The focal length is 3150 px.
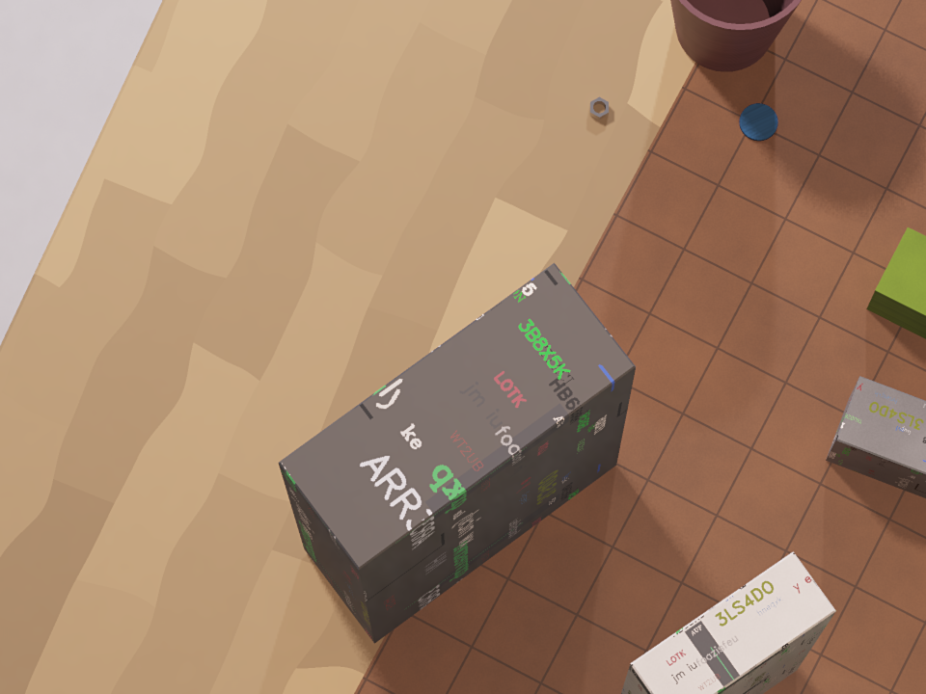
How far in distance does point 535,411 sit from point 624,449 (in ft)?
0.709

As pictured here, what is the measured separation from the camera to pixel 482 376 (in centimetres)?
138.3

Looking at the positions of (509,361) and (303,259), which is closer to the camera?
(509,361)

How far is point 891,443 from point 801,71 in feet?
0.712

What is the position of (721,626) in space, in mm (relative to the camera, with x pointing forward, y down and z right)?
(1385, 123, 114)

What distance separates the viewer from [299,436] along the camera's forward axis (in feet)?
5.226

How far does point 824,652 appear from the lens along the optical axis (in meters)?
1.563

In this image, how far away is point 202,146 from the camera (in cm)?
163.1

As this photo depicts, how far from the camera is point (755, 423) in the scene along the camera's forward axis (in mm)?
1591

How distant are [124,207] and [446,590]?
260 mm

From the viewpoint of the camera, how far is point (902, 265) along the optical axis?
157.3 centimetres

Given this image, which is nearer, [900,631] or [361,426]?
[361,426]

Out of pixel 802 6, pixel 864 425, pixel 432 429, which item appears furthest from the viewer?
pixel 802 6

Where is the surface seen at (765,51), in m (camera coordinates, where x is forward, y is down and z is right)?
(1.627, -0.153, 0.156)

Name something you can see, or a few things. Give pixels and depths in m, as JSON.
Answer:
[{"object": "nut", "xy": [604, 104], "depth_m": 1.632}]

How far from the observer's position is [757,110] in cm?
163.0

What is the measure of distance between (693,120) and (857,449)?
20.5 cm

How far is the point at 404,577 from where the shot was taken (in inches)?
57.38
